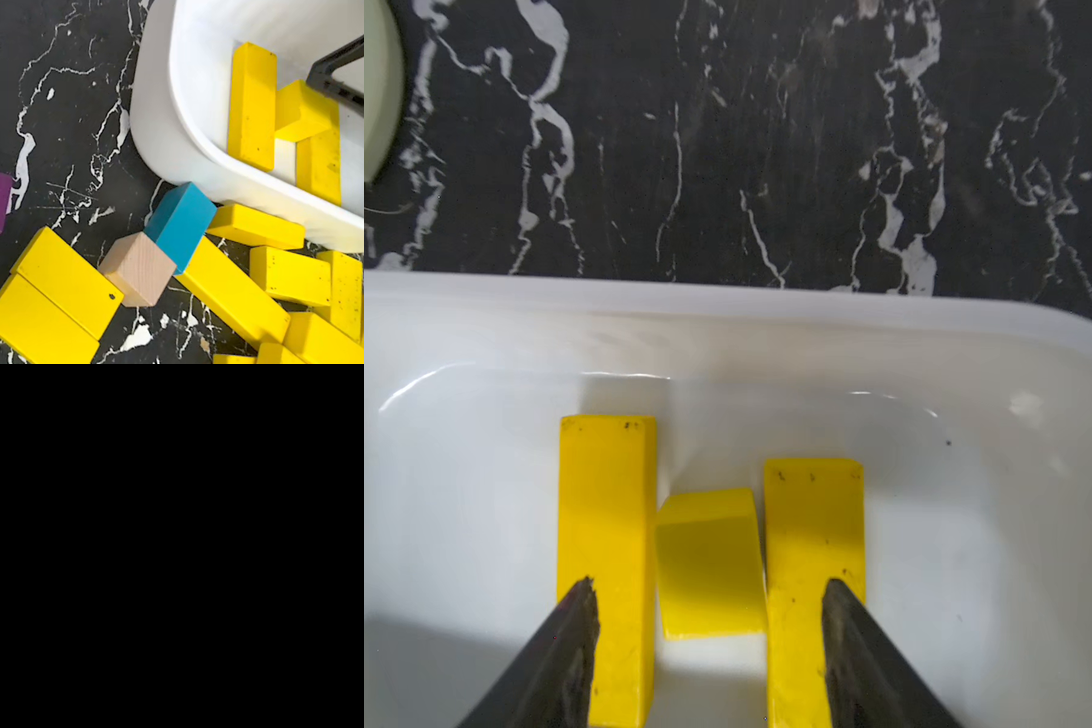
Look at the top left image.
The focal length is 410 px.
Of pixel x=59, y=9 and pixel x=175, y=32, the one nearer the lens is pixel x=175, y=32.
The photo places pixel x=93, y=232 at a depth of 248 mm.
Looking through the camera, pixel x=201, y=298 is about 280 mm away.
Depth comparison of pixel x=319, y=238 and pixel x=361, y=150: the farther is pixel x=361, y=150.
